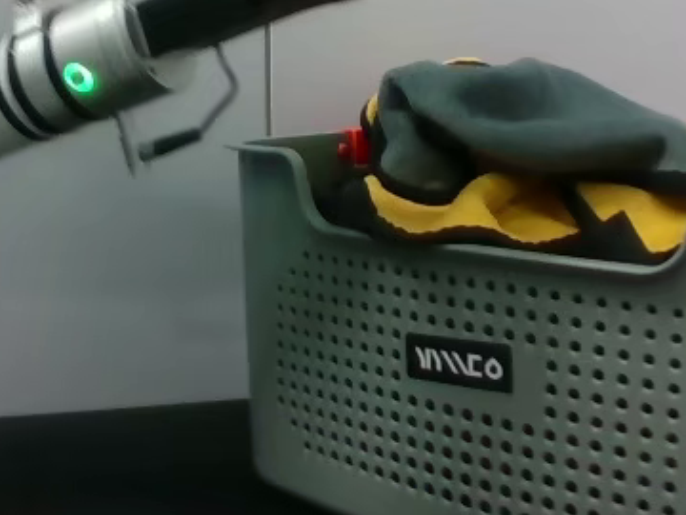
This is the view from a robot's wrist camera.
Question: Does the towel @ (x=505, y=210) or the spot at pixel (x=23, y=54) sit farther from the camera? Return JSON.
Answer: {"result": "towel @ (x=505, y=210)"}

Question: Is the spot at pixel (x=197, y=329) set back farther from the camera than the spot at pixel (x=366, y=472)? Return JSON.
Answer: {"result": true}

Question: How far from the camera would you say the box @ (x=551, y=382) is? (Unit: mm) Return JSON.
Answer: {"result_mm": 505}

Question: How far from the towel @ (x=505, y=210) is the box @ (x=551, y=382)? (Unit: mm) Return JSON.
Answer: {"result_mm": 102}

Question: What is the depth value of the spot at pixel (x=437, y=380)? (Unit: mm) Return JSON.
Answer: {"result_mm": 541}

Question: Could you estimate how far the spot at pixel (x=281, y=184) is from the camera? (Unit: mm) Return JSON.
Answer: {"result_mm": 591}

